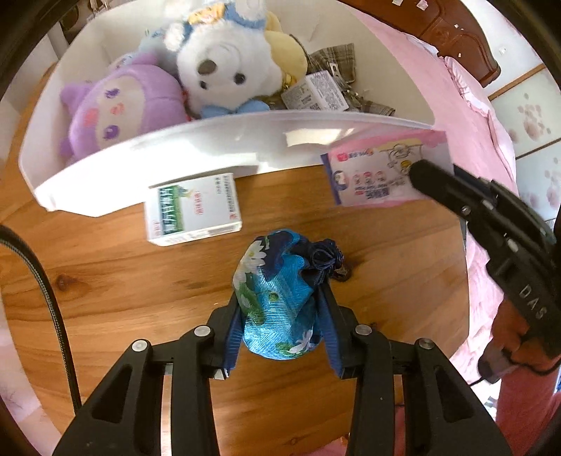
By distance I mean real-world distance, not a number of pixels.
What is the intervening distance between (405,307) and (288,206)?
0.628 feet

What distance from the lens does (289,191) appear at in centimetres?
20.8

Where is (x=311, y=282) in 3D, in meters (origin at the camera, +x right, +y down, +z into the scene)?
(0.016, 0.024, 0.106)

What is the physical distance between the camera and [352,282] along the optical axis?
0.21 m

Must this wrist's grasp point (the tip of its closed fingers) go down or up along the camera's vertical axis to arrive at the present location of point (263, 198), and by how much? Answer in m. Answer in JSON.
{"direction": "up", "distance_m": 0.069}

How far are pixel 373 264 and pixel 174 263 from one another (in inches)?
7.92

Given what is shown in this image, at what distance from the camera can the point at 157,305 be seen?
158mm

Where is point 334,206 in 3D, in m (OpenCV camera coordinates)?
(0.056, -0.029, 0.218)

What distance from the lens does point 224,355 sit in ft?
0.22

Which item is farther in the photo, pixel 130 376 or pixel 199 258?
pixel 199 258

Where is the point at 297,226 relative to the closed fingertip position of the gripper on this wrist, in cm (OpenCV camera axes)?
(1.6, -4.2, 7.2)

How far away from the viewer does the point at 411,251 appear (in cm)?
24.2

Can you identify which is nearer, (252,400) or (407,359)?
(407,359)

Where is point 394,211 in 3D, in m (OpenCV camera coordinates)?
(0.144, -0.029, 0.244)

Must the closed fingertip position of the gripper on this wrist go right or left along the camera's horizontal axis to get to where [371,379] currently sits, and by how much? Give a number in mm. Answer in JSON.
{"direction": "right", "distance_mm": 28}

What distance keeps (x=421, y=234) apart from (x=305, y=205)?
0.577 ft

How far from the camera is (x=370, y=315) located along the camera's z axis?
210mm

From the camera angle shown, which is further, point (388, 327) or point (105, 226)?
point (388, 327)

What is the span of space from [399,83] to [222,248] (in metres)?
0.25

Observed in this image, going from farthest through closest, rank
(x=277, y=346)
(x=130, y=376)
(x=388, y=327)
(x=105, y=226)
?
(x=388, y=327) > (x=105, y=226) > (x=277, y=346) > (x=130, y=376)

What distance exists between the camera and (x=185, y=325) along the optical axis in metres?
0.16

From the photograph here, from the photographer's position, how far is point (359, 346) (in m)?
0.07

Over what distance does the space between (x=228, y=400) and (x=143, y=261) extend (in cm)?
15.2

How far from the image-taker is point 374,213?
9.20 inches

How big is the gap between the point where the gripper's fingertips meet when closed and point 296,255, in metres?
0.03

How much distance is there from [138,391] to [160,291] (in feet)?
0.44

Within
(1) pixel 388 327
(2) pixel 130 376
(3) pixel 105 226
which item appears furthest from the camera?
(1) pixel 388 327
